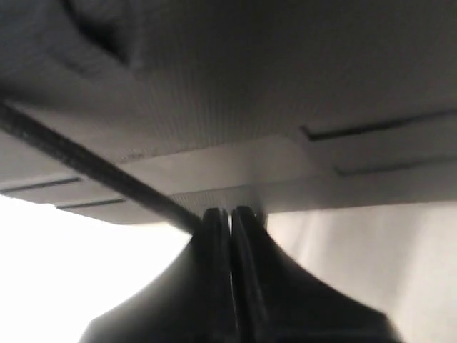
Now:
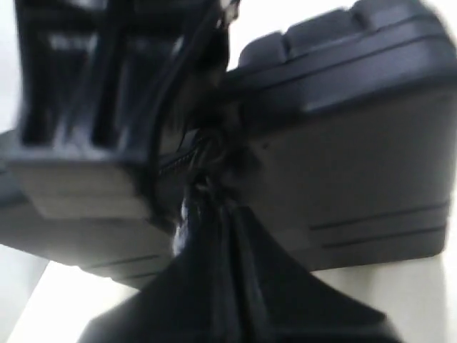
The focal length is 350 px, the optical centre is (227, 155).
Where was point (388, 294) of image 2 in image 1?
[444, 245]
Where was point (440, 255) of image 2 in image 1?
out of view
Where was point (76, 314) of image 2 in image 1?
[45, 242]
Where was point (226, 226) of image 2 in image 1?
on the gripper
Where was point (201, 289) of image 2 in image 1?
on the gripper
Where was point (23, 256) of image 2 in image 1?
out of view
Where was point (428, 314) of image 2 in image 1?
out of view
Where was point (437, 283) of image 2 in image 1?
out of view
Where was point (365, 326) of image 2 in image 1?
on the gripper
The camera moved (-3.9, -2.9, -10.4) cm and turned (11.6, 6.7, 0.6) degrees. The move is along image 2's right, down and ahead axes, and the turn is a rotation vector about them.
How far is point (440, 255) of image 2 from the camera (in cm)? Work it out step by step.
Match in image 1: out of view, so can't triangulate
Depth by eye ≈ 27.8 cm
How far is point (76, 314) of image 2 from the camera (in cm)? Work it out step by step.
Match in image 1: (45, 242)
Lens distortion: small
With the camera's turn undone = (45, 242) rotated by (-11.6, -6.7, -0.6) degrees = (-27, 335)
Disparity in x = -27 - 76 = -103 px
Pixels from centre = -27 - 227 = -254 px
Depth = (focal length * move right - pixels from centre * move ahead) / disparity = (350 * (-3.9) - (-254) * (-10.4)) / (-103) = (-1365 - 2641.6) / (-103) = -4006.6 / (-103) = 38.9 cm
